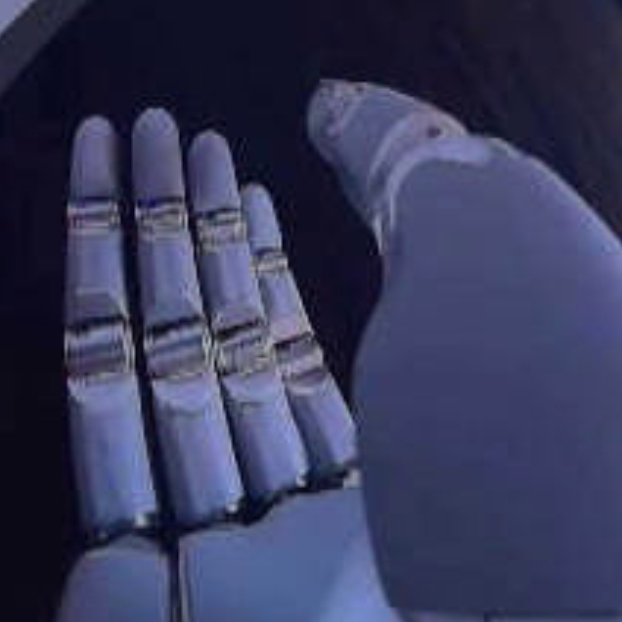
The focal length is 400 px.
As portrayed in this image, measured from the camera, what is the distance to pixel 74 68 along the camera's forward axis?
0.220 meters

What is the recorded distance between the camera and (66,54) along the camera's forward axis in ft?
0.704

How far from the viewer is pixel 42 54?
0.674 ft

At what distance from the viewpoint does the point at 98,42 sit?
228 millimetres
